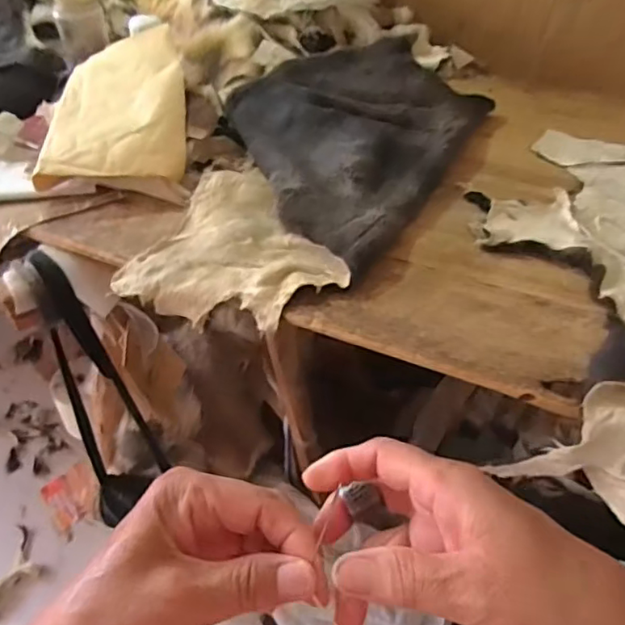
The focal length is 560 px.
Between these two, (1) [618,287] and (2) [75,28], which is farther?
(2) [75,28]

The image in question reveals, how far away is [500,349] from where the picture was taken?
0.574 meters

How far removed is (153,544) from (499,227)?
1.956ft

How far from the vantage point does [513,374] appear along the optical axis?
1.790ft

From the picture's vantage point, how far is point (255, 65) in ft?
2.868

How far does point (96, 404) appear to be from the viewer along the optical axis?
3.335 feet

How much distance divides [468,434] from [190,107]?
972mm

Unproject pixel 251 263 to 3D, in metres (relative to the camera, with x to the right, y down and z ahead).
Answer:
(-0.071, -0.057, 0.654)

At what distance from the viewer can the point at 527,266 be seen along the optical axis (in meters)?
0.660

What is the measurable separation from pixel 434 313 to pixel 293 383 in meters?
0.449

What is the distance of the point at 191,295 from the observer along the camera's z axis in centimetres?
64.3

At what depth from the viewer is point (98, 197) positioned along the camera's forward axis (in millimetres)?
767

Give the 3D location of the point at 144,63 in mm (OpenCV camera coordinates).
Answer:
(-254, -375, 850)

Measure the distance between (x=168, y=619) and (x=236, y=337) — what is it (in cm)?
92.6

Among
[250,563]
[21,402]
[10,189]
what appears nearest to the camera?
[250,563]

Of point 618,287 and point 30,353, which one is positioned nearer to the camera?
point 618,287

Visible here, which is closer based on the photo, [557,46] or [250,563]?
[250,563]

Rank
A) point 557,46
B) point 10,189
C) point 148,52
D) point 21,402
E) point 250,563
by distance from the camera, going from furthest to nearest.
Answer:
point 21,402 > point 557,46 > point 148,52 > point 10,189 > point 250,563

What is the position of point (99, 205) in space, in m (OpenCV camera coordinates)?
(-0.284, -0.143, 0.754)

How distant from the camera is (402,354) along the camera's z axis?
572 mm

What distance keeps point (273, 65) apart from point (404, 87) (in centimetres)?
20.6

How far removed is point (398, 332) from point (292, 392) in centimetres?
45.8

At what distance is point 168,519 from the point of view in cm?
23.0
